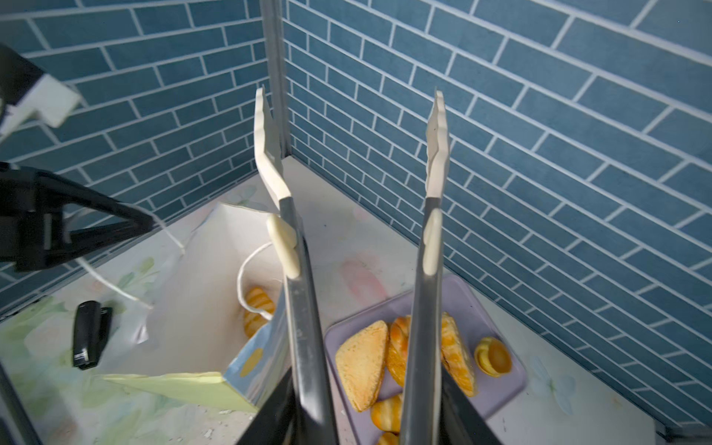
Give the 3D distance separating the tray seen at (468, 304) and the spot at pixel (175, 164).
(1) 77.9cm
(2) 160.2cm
1

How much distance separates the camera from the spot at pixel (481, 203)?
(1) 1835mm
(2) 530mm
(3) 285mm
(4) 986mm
2

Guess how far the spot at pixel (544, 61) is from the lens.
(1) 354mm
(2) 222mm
1

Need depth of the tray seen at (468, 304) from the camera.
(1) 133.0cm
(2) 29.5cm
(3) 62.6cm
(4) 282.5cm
3

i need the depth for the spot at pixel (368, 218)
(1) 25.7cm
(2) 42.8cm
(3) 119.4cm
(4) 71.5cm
4

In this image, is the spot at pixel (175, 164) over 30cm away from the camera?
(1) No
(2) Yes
2

